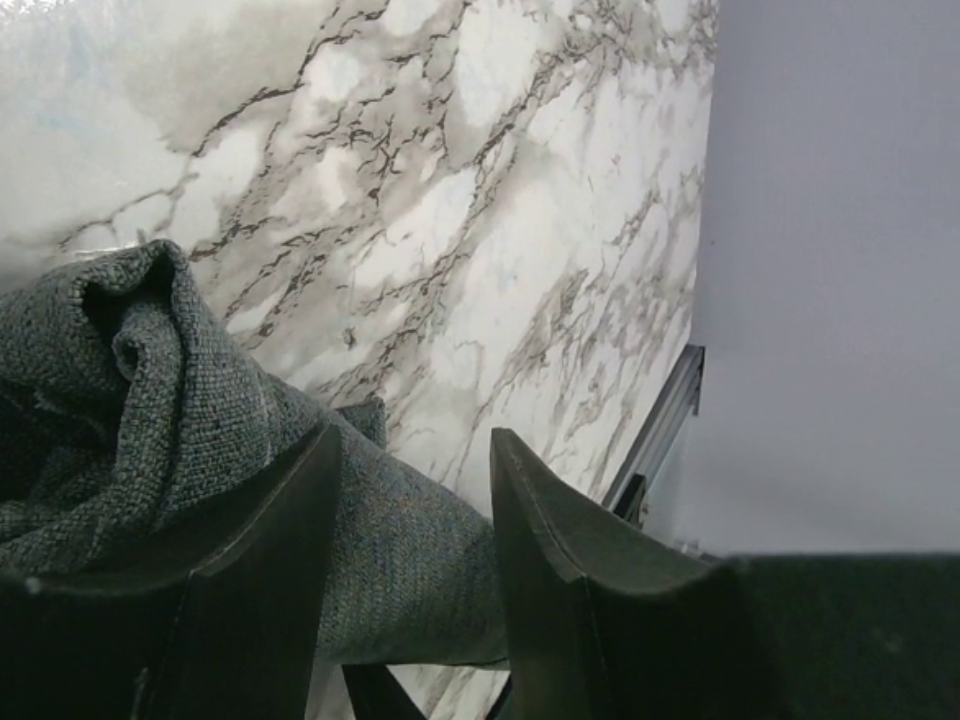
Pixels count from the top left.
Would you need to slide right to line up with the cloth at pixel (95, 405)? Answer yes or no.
no
